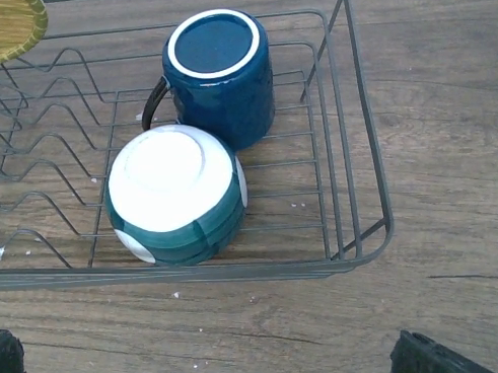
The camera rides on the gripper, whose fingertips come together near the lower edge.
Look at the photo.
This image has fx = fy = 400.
From the hand's current position, the small bowl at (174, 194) is to the left.
Ignoring sideways offset, the dark blue cup is ahead of the fingertips along the gripper's axis by 233 millimeters.
Pointing the TCP at the dark blue cup means moving it in the image up.
For the fingertips to be even with the small bowl, the arm must advance 181 millimeters.
